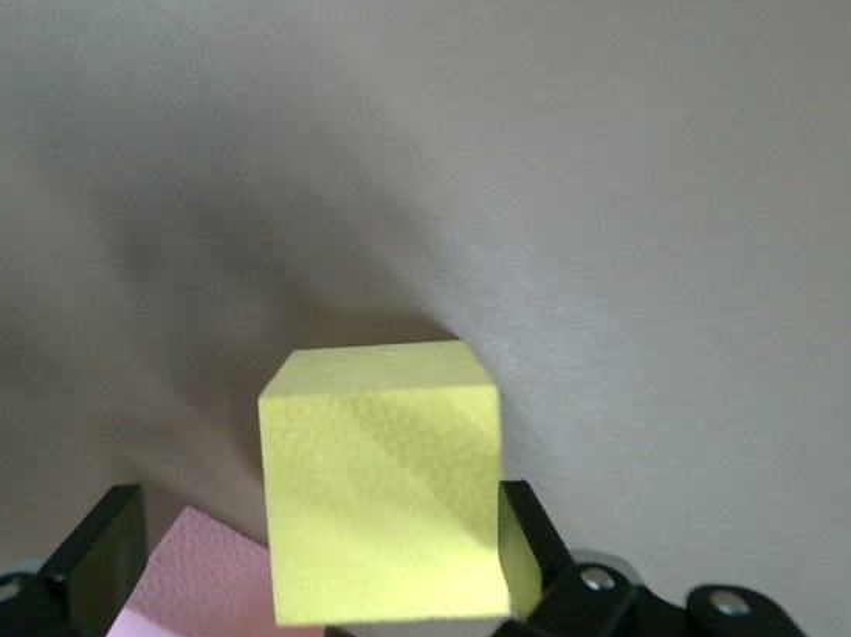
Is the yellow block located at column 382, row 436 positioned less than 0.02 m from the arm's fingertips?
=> No
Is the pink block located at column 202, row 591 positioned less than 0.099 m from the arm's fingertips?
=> Yes
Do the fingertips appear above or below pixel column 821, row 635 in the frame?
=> Above
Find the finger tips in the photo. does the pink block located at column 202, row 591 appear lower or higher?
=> Lower
